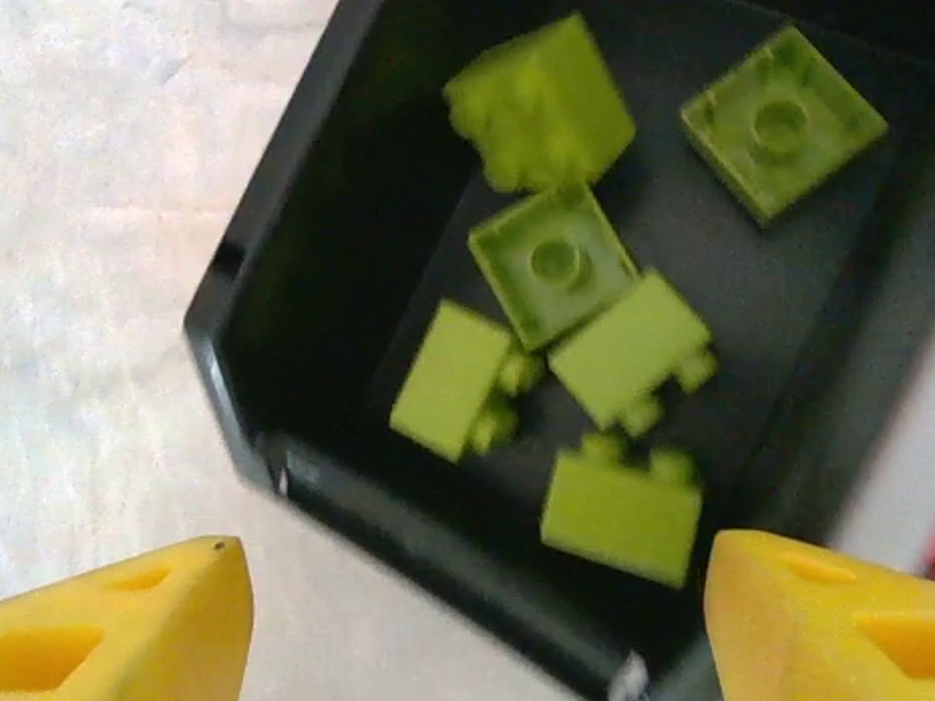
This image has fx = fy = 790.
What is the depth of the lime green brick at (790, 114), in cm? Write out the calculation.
Actual size: about 3.3 cm
Opposite edges: (719, 171), (839, 77)
Size in the image = sqrt((839 - 719)^2 + (171 - 77)^2) = 152 px
Distance = focal length * actual size / size in the image = 790 * 3.3 / 152 = 17.2 cm
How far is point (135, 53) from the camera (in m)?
0.27
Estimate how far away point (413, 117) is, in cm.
18.2
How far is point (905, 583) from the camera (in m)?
0.07
